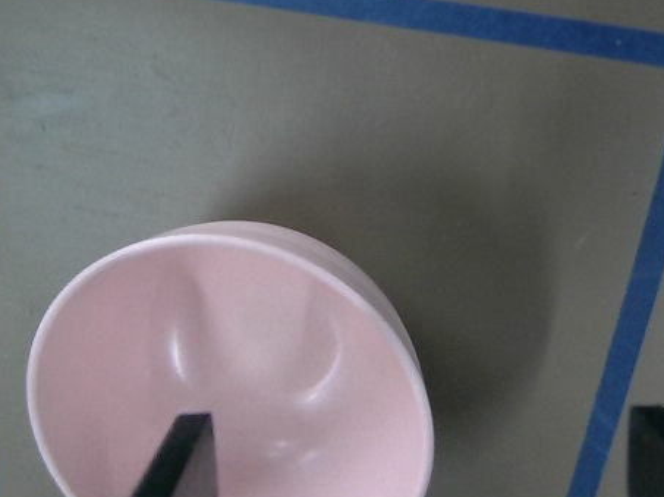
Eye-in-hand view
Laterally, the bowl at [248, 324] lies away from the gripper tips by 2.2 inches left.
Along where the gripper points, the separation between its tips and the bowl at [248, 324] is 3.3 inches.
